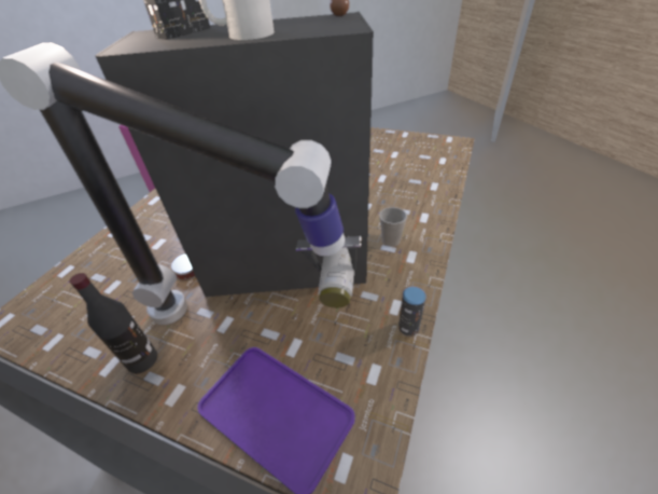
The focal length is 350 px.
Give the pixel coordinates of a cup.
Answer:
(392,230)

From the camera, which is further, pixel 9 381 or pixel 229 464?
pixel 229 464

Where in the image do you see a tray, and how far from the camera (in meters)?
[278,419], 0.749 meters

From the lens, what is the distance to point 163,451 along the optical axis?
0.393 metres

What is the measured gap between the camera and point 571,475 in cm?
142.9

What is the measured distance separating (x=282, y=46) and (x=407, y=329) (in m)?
0.660

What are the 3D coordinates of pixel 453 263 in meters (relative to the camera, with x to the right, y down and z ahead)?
(0.820, 0.112, 2.332)

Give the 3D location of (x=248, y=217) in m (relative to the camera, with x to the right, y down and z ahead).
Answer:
(-0.192, -0.070, 0.839)

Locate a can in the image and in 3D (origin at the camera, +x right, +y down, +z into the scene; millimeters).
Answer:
(182, 269), at (-442, 67, 1059)

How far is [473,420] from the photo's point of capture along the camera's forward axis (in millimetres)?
1603

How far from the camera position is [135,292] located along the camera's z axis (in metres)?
0.879

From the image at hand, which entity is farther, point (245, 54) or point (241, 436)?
point (241, 436)

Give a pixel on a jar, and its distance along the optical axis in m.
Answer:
[336, 279], 0.727 m

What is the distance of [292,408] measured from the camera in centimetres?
76.5

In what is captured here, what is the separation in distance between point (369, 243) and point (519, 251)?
167.7 centimetres

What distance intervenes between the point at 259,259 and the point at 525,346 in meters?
1.604

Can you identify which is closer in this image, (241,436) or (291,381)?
(241,436)

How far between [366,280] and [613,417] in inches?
56.87

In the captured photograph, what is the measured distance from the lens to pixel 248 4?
584mm

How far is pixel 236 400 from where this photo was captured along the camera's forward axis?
78.4 centimetres

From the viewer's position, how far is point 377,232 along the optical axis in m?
1.189
